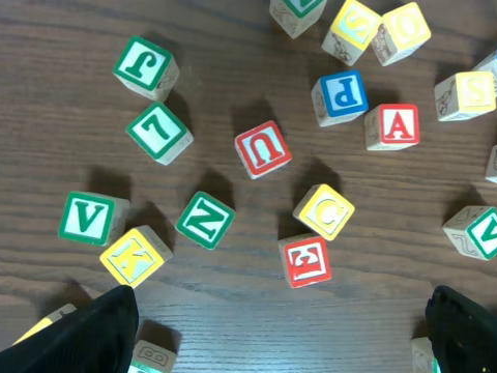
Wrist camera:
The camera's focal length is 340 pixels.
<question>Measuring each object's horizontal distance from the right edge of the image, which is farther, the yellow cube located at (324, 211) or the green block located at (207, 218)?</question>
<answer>The green block</answer>
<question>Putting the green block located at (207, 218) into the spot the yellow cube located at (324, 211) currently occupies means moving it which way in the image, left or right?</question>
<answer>Right</answer>
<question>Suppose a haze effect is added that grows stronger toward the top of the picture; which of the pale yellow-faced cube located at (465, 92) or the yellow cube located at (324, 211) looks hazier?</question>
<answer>The pale yellow-faced cube</answer>
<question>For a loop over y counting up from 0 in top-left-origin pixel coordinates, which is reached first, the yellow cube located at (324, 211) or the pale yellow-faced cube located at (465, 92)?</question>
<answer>The pale yellow-faced cube</answer>
